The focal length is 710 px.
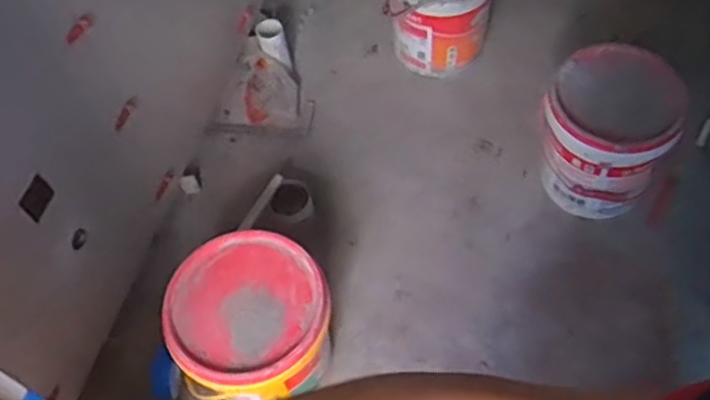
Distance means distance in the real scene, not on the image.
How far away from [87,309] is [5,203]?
32.4 cm

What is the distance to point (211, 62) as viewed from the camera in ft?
6.683

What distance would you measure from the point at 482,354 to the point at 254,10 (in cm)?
123.6

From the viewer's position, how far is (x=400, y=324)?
1728mm

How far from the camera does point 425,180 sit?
1958mm

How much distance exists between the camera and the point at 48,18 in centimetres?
137.6

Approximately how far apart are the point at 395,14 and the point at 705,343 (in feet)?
3.859

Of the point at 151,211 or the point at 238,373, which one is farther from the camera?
the point at 151,211

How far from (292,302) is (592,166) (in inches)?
32.26

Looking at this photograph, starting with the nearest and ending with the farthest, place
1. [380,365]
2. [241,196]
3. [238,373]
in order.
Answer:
[238,373] < [380,365] < [241,196]

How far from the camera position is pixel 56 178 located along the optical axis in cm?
145.8

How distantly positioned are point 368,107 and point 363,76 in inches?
3.88

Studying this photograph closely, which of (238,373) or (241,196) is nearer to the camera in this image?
(238,373)

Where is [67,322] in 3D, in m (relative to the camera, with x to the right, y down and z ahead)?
(-0.584, 0.250, 1.483)

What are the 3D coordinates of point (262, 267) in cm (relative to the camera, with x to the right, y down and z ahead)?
(-18.6, 13.6, 144.3)

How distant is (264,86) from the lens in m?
2.066

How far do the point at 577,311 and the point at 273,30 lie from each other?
1134 mm

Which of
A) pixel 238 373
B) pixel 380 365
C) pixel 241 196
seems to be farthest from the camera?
pixel 241 196

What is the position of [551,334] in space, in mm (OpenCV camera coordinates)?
(481, 328, 1703)

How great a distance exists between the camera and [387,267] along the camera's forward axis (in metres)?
1.885

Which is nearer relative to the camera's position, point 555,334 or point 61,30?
point 61,30

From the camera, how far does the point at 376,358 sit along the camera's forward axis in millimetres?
1679

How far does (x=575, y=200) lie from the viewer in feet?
6.032
